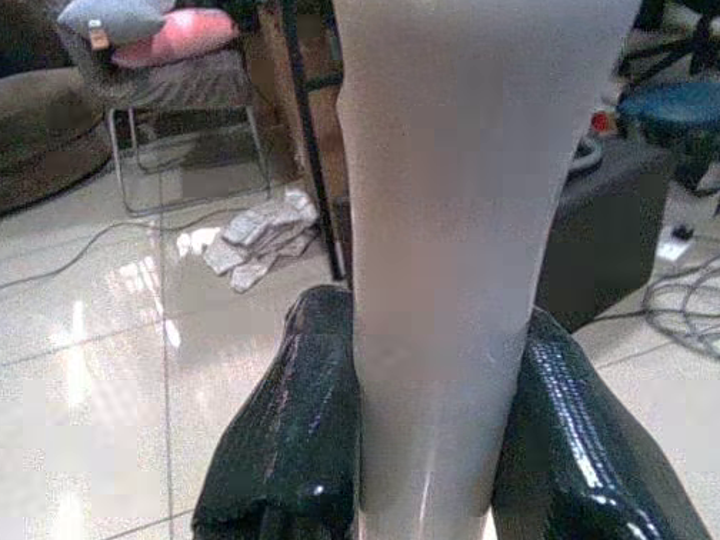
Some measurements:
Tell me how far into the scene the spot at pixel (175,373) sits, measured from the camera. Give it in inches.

around 45.3 in

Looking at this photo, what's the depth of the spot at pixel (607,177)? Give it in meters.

around 0.961 m

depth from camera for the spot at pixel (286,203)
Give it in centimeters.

around 145.6 cm

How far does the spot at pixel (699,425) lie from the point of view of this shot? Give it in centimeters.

around 89.6 cm

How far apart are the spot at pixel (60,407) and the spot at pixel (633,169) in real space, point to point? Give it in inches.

around 44.5 in

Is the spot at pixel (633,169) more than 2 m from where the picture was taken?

no

